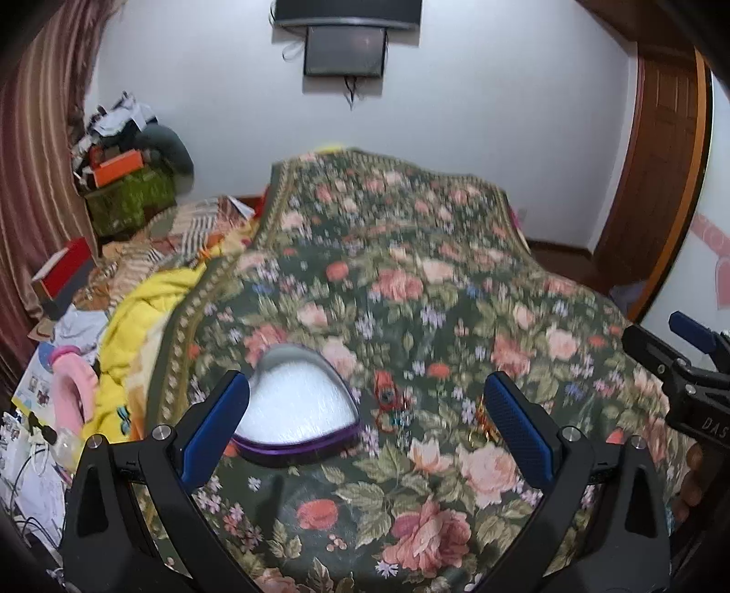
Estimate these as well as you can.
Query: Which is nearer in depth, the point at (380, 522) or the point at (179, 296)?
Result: The point at (380, 522)
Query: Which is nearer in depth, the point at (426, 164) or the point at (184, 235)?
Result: The point at (184, 235)
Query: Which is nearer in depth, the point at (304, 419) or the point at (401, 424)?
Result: The point at (304, 419)
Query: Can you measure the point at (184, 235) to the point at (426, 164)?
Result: ~130.9 cm
